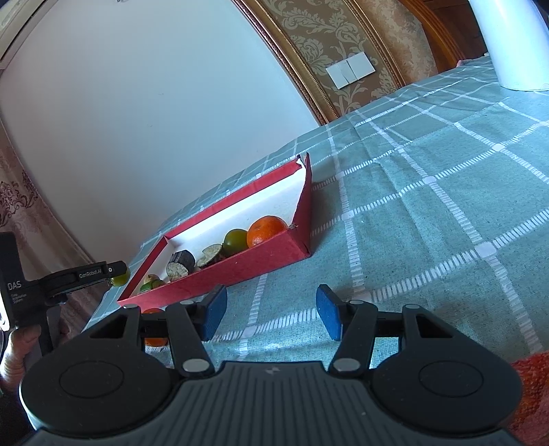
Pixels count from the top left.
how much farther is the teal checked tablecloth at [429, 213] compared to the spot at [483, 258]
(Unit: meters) Around 0.061 metres.
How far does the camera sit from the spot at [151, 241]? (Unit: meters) Around 0.744 metres.
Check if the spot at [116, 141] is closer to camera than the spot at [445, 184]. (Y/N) N.
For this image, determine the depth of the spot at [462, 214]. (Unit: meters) Around 0.152 metres.
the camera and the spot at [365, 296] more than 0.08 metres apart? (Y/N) Y.
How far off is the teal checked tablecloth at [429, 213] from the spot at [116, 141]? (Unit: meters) Around 1.119 metres.
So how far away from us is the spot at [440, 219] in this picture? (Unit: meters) Around 0.164 metres.
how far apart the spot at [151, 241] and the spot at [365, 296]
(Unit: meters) Around 0.733 metres.
